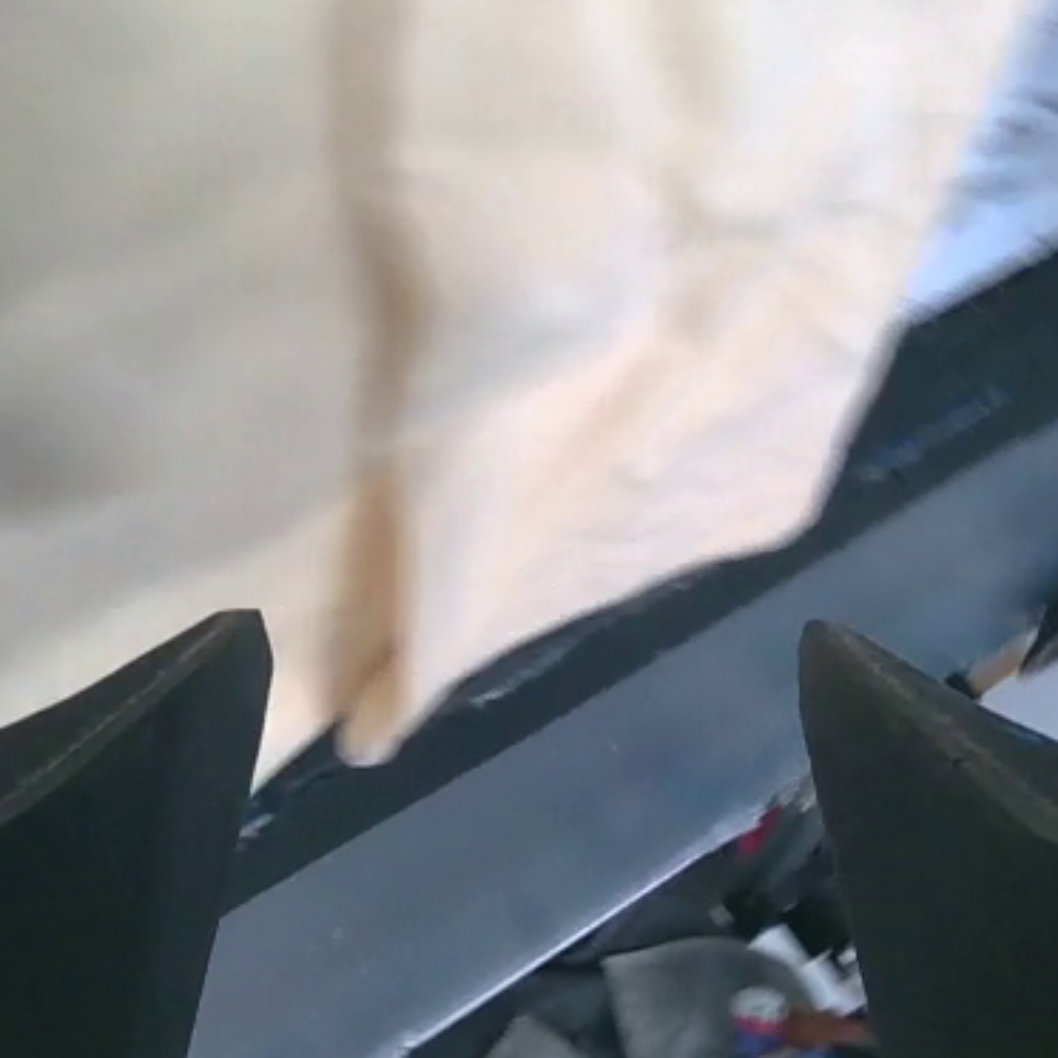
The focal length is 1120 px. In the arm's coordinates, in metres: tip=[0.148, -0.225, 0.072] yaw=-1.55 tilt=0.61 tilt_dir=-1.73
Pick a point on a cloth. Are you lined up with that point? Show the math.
Cloth: pixel (368, 226)
Spot straight below the gripper: (322, 365)
Gap right in the picture ≈ 0.010 m
Gap up in the picture ≈ 0.024 m
Picture right, in the arm's axes = (cos(yaw), sin(yaw)) = (cos(-1.55), sin(-1.55)) = (0.021, -1.000)
Picture up, in the arm's axes = (-sin(yaw), cos(yaw)) = (1.000, 0.021)
Move = gap right × picture right + gap up × picture up = 0.010 × (0.021, -1.000) + 0.024 × (1.000, 0.021) = (0.024, -0.009) m
New position = tip + move = (0.148, -0.225) + (0.024, -0.009) = (0.172, -0.234) m
Length of the move = √(0.024² + (-0.009)²) = 0.026 m
Lined up (within 0.02 m)? 0.026 ≥ 0.02, so no
